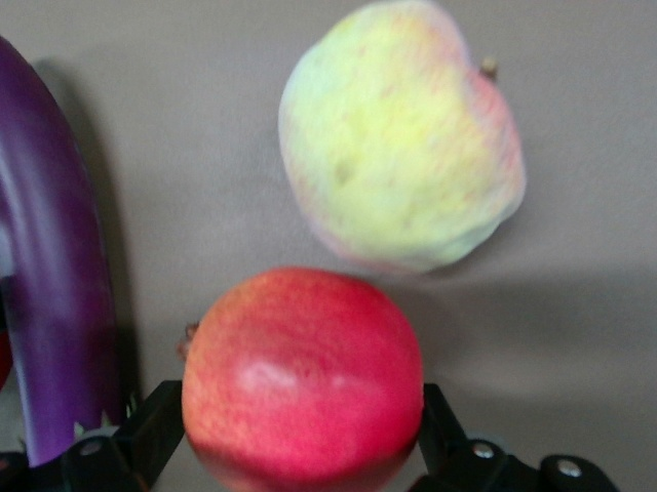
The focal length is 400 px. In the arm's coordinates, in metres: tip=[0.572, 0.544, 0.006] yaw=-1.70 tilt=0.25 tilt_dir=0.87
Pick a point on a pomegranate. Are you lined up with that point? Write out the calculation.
Pomegranate: pixel (303, 379)
Where the gripper would land: (304, 391)
Gap right in the picture ≈ 0.016 m
Gap up in the picture ≈ 0.023 m
Picture right, in the arm's axes = (cos(yaw), sin(yaw)) = (cos(-1.70), sin(-1.70)) = (-0.129, -0.992)
Picture up, in the arm's axes = (-sin(yaw), cos(yaw)) = (0.992, -0.129)
Move = gap right · picture right + gap up · picture up = 0.016 · (-0.129, -0.992) + 0.023 · (0.992, -0.129) = (0.021, -0.019) m
New position = tip + move = (0.572, 0.544) + (0.021, -0.019) = (0.593, 0.525) m
Distance to move = √(0.021² + (-0.019)²) = 0.028 m
Lined up (within 0.02 m)? 0.028 ≥ 0.02, so no
